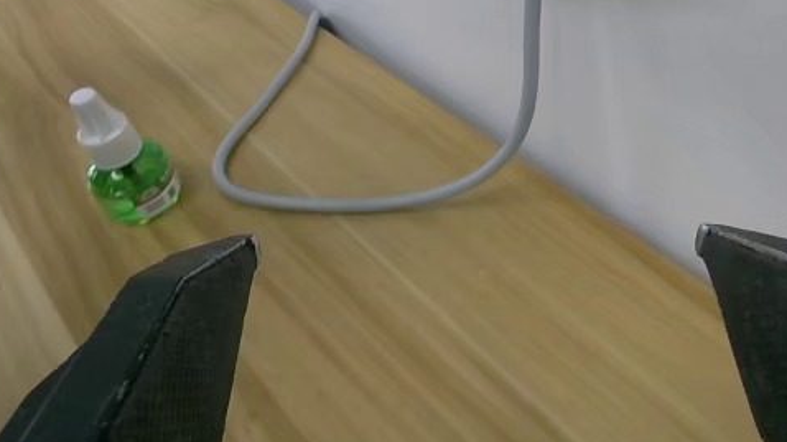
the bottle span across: 3.6 cm.
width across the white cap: 2.7 cm.
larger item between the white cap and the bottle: The bottle.
